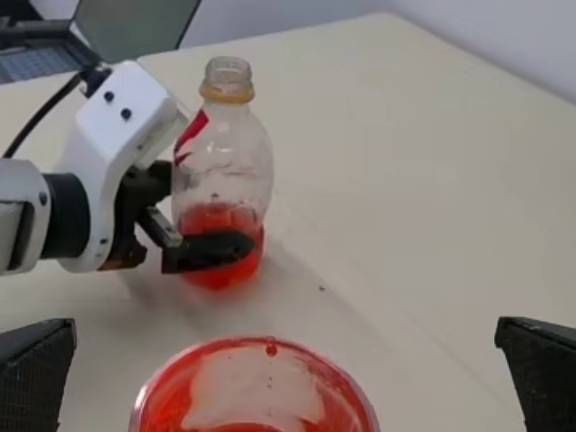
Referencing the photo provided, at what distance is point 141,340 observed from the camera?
0.393 m

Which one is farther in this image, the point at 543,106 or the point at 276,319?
the point at 543,106

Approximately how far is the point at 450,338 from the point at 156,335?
196 millimetres

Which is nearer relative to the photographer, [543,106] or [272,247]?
[272,247]

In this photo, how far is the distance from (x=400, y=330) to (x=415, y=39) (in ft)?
1.858

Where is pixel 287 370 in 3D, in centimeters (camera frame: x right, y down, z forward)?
(0.0, 4.6, 18.5)

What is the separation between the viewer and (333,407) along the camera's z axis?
0.178 m

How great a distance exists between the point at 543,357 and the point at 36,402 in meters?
0.072

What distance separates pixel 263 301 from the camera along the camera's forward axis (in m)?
0.438

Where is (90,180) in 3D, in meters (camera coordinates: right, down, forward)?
(-0.108, -0.020, 0.339)

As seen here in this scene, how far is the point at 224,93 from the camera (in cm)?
37.8

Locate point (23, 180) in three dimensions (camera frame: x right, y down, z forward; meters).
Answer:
(-0.137, -0.019, 0.317)

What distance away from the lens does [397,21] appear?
94.2cm

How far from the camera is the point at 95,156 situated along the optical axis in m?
0.335

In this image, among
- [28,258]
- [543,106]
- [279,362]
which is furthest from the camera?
[543,106]

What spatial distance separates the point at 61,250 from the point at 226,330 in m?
0.123

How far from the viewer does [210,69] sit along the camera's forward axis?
1.258ft

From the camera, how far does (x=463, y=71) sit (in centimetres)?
81.8

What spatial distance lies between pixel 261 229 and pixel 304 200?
0.118 metres

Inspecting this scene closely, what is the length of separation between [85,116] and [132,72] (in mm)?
35

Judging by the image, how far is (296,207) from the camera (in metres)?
0.537

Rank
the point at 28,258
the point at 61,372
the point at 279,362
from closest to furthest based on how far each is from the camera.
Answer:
the point at 61,372
the point at 279,362
the point at 28,258
